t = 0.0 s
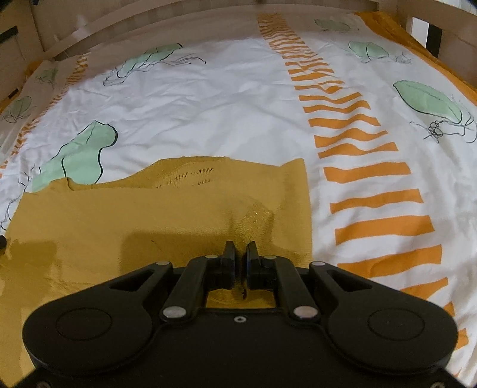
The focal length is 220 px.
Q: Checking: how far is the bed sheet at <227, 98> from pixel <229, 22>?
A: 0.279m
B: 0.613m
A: B
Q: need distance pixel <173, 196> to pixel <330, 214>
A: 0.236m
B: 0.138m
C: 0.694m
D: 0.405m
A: B
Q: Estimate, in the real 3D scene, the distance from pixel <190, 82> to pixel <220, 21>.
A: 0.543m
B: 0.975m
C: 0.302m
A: A
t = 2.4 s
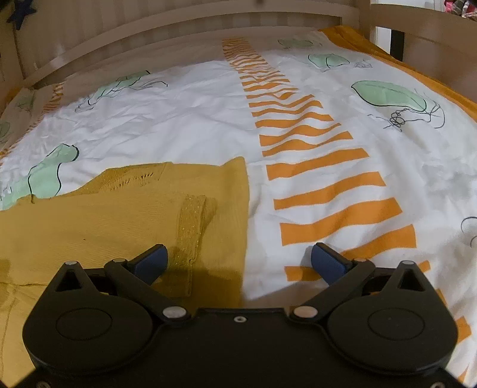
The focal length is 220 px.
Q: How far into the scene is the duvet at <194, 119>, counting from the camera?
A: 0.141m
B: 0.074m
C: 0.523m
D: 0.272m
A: D
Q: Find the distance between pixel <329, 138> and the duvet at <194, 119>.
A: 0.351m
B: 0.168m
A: B
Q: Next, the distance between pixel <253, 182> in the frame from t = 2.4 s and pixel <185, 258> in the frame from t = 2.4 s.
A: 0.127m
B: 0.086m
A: B
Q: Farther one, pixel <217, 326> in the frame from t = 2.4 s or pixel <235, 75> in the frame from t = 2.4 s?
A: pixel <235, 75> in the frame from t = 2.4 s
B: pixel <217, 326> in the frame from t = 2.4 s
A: A
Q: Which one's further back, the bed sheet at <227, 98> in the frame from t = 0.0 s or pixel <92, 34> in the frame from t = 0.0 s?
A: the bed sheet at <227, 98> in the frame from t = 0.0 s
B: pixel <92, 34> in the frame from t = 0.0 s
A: B
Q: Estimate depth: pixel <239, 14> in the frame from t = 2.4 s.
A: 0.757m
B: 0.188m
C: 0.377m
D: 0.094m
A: A
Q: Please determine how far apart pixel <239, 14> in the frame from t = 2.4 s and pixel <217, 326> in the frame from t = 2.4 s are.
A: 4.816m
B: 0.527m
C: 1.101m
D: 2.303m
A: C
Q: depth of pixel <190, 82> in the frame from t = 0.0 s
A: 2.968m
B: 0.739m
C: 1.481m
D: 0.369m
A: D
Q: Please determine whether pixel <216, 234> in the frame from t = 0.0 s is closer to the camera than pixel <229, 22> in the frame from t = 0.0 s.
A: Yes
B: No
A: A
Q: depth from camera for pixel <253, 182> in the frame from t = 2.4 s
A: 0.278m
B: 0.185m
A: B
